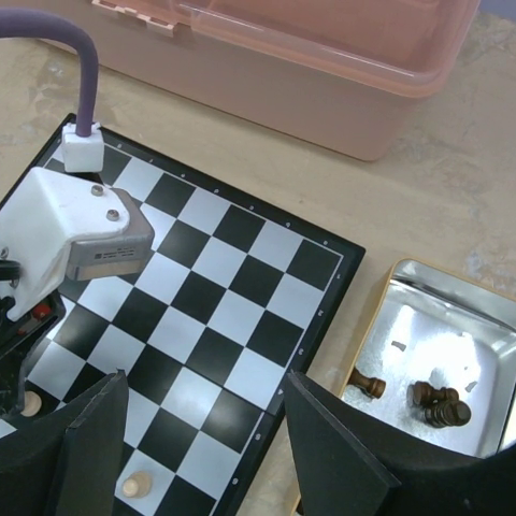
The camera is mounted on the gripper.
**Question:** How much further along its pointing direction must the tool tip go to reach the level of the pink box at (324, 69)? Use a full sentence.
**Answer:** Measured along the approach axis, the fingertips are short of the pink box by 0.220 m.

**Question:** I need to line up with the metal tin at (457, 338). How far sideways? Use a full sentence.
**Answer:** The side offset from the fingertips to the metal tin works out to 0.182 m to the right.

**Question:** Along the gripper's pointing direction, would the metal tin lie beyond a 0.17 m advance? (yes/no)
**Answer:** No.

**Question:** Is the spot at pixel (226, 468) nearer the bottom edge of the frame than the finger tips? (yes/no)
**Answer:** Yes.

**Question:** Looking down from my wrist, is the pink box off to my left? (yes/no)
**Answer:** No.

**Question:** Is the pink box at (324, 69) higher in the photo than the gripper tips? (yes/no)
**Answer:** Yes.

